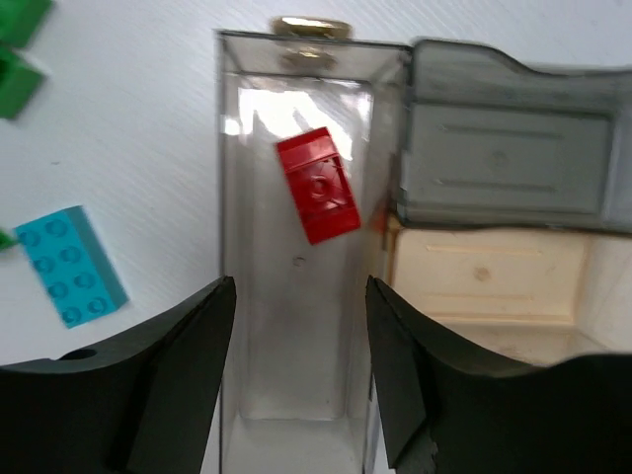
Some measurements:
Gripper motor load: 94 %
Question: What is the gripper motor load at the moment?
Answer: 94 %

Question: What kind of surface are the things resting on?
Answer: A plain, whitish flat surface.

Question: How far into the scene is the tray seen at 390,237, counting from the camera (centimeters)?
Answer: 17.8

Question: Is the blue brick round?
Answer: No, it's rectangular.

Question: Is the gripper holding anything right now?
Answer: No, its two black fingers are apart with nothing held between them.

